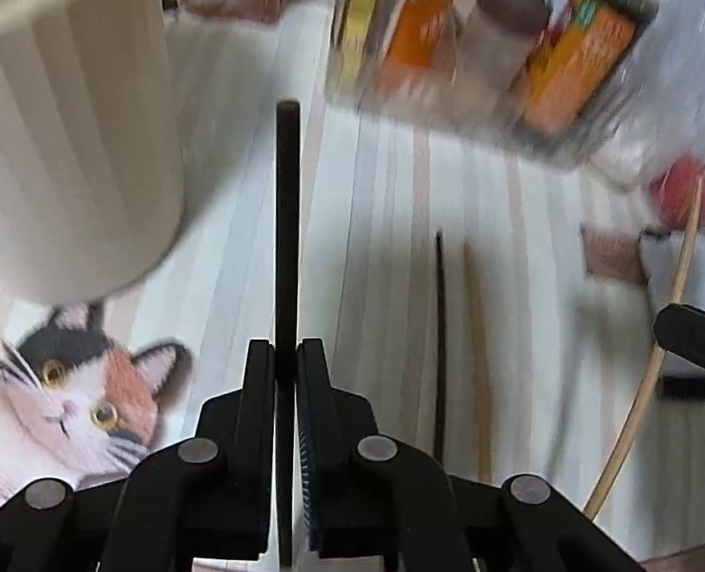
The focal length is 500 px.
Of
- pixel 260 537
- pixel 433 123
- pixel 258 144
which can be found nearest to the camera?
pixel 260 537

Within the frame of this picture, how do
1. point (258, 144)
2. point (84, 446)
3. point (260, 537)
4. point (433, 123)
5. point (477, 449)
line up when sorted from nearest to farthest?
point (260, 537) < point (84, 446) < point (477, 449) < point (258, 144) < point (433, 123)

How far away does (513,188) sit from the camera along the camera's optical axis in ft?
1.242

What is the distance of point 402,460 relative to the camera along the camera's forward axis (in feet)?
0.268

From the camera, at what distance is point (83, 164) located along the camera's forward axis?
0.166 meters

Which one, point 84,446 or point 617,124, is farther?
point 617,124

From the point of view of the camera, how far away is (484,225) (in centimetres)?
35.6

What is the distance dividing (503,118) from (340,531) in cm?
35.8

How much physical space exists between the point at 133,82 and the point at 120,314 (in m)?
0.152

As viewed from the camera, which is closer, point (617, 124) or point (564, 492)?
point (564, 492)

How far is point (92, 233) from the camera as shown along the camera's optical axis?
0.207 metres

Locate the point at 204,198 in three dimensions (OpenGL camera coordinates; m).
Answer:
(-0.098, 0.057, -0.311)

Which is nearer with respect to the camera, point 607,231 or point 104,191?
point 104,191

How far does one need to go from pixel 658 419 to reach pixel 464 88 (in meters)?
0.304

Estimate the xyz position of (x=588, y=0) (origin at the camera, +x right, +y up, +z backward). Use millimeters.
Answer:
(172, 186, -269)

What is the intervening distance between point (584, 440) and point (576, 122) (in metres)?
0.242

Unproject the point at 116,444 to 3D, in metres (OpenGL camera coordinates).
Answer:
(-0.127, -0.092, -0.241)

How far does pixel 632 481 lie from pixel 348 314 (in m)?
0.253

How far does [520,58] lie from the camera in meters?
0.319

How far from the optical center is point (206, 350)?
0.275m

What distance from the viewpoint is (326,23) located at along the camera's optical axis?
40.5 centimetres

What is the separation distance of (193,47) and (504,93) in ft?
0.843

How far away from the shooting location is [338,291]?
1.018ft
